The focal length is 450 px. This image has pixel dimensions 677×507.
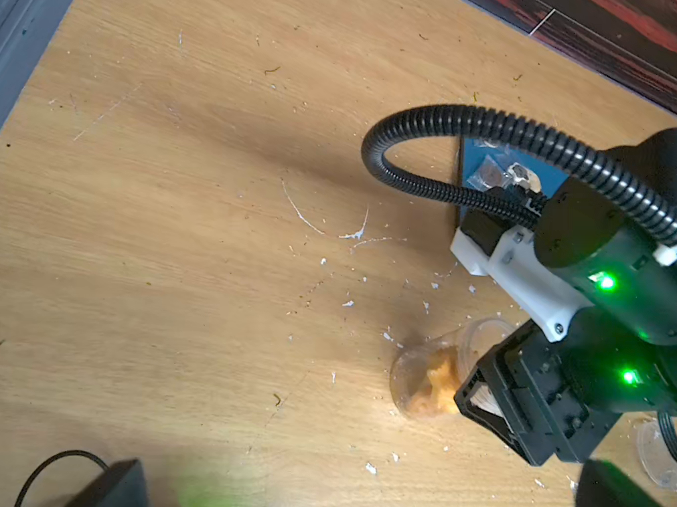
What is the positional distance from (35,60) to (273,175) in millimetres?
229

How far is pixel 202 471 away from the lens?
34.4cm

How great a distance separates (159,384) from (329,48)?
40.4 cm

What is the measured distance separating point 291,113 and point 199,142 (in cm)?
10.9

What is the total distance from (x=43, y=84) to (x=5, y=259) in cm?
15.4

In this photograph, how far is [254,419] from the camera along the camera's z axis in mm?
370

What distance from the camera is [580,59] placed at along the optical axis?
0.797 meters

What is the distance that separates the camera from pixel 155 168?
1.341 ft

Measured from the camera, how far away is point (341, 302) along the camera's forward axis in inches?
17.13

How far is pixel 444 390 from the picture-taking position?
1.160 ft

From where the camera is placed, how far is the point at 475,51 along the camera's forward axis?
66.4 centimetres

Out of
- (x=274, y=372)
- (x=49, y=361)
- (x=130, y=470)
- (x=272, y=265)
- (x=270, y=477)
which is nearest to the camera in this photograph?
(x=130, y=470)

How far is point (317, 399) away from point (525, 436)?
0.197m

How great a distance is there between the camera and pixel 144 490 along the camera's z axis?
3.91 inches

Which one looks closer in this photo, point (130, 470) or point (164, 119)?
point (130, 470)

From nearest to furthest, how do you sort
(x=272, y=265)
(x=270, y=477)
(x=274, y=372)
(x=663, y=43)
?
(x=270, y=477) < (x=274, y=372) < (x=272, y=265) < (x=663, y=43)

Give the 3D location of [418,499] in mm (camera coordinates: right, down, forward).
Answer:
(70, 199, 400)

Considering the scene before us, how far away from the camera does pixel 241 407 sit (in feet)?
1.210

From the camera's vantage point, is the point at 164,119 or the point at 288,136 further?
the point at 288,136

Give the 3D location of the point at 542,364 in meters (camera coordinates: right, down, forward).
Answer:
(0.104, 0.052, 0.228)

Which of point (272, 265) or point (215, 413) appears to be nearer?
point (215, 413)

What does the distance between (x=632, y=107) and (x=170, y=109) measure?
31.53 inches

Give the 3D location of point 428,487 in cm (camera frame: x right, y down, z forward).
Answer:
(8.0, 19.4, 40.6)
